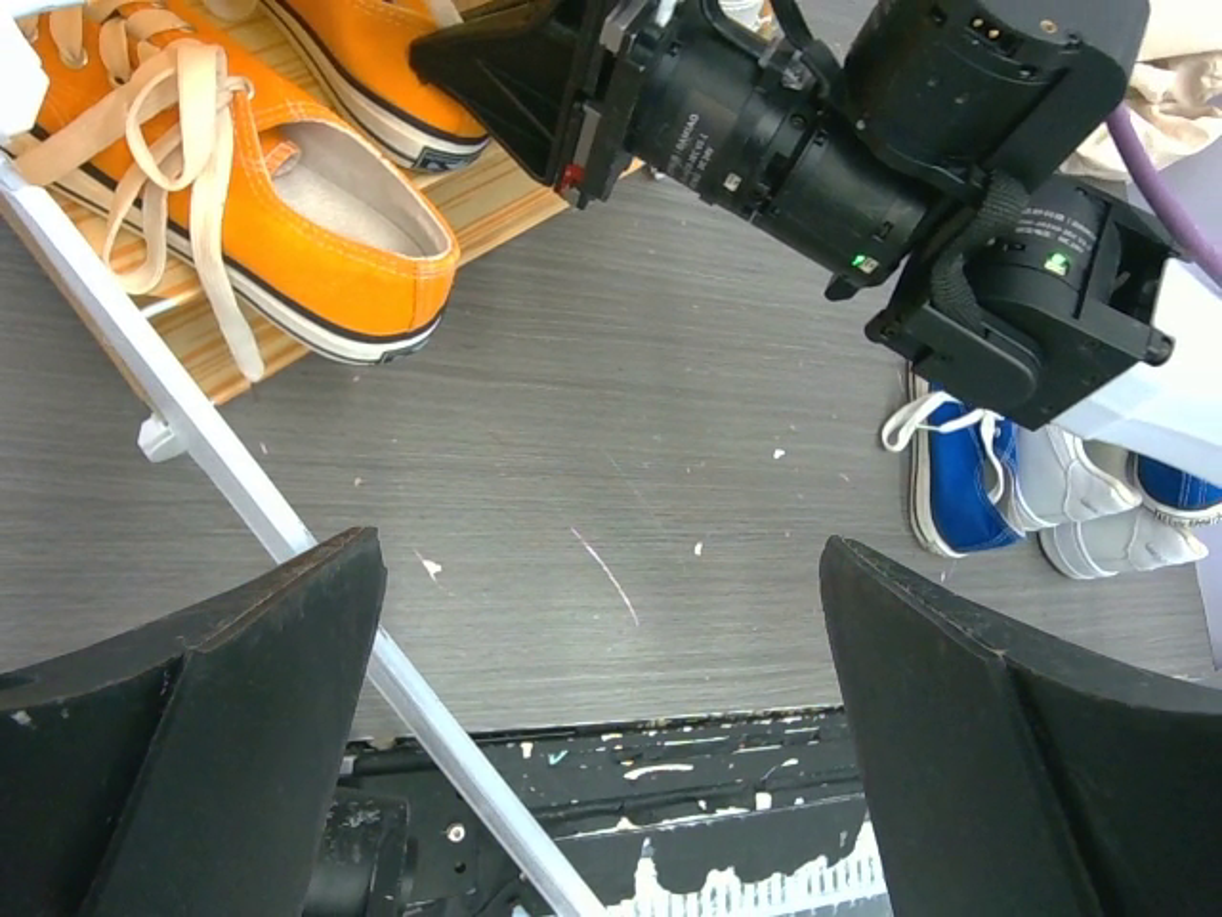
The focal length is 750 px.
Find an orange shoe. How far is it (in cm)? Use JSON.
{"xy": [167, 128], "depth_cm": 25.4}
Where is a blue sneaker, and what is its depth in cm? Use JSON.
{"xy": [965, 447], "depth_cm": 61.1}
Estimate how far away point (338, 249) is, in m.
0.265
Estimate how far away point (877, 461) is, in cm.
62.4
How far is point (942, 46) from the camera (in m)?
0.198
